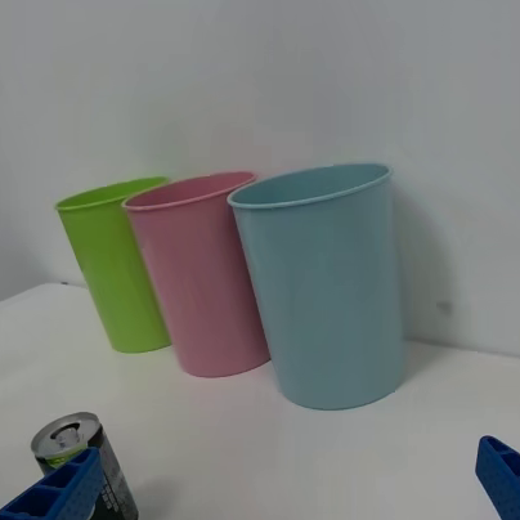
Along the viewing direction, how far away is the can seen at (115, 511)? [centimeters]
Approx. 40.6 centimeters
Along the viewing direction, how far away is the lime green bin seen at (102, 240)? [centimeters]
Approx. 65.5 centimeters
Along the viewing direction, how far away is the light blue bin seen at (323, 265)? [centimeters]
Approx. 45.4 centimeters
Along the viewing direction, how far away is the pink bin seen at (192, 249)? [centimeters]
Approx. 55.6 centimeters
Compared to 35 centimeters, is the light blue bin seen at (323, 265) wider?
Nope
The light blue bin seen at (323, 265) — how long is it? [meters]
Approx. 0.264 meters
